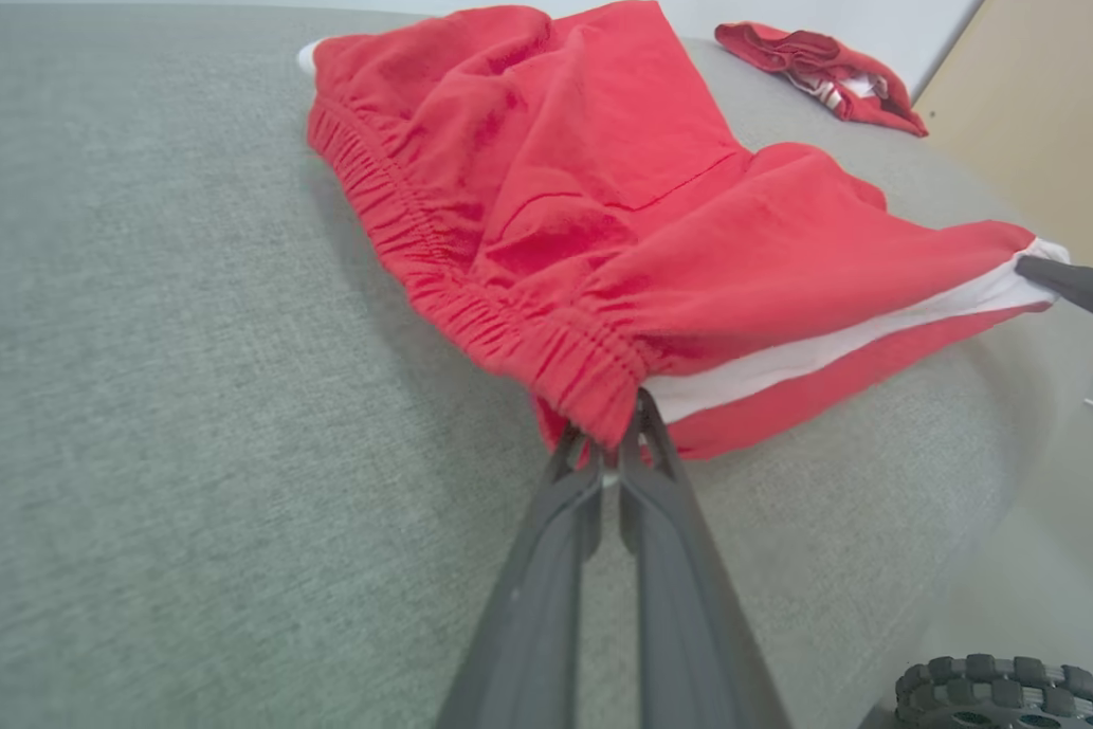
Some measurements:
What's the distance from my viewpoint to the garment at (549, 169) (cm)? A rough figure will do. approximately 20 cm
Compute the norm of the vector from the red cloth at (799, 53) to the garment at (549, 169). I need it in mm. approximately 400 mm
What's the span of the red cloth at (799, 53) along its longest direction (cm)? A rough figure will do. approximately 23 cm
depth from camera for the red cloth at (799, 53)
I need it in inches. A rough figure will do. approximately 18 in
